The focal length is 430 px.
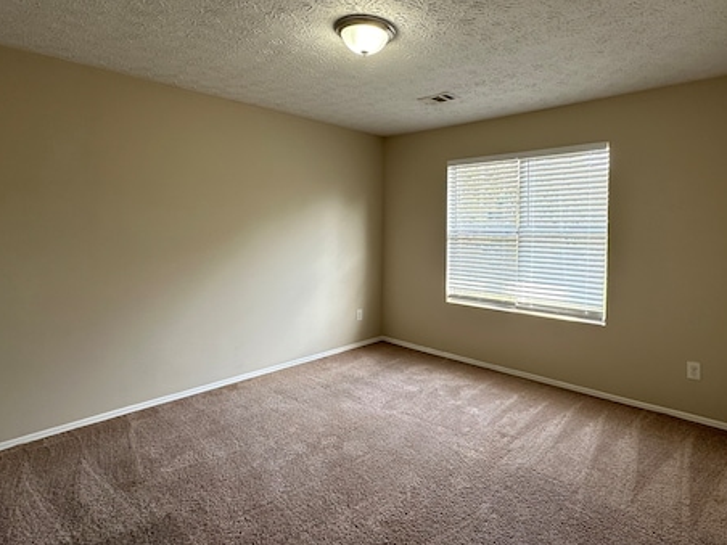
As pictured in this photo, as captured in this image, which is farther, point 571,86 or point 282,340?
point 282,340

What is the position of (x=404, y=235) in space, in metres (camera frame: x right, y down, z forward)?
(0.50, -0.45, 4.92)

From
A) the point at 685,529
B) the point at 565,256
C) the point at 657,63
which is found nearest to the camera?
the point at 685,529

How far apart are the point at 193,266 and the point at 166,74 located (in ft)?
4.87

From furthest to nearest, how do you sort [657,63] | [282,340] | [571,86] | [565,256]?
[282,340] → [565,256] → [571,86] → [657,63]

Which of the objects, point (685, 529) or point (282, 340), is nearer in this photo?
point (685, 529)

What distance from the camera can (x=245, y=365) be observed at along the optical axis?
13.6 feet

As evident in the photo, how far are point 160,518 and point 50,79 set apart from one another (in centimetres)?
273

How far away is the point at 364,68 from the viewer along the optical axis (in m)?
2.84

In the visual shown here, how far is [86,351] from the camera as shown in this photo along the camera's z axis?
3.29 m

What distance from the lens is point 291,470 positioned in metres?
2.65

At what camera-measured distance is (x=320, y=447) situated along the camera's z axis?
2.88 metres

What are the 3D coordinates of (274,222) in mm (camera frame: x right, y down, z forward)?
(-819, -497, 4161)

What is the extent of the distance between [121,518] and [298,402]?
1.42 meters

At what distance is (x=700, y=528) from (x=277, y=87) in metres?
3.76

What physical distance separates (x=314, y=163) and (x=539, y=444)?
3213mm

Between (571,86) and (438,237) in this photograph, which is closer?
(571,86)

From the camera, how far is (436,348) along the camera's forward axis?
470 cm

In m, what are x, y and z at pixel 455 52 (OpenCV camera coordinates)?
(0.58, -1.37, 2.47)

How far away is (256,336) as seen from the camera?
164 inches

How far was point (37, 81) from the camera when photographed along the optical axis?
291cm

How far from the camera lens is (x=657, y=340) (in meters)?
3.06

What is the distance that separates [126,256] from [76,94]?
116 centimetres
